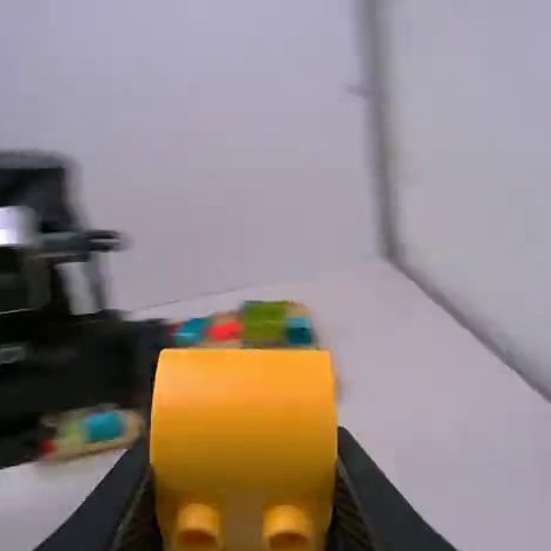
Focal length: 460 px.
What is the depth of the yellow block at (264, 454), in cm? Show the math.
Actual size ~ 3.2 cm
Opposite edges: (151, 454), (336, 454)
Size in the image = 336 - 151 = 185 px
Depth = focal length * actual size / size in the image = 460 * 3.2 / 185 = 8.0 cm
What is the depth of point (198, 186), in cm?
79.2
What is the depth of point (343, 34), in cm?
73.3
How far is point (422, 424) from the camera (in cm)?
47.0
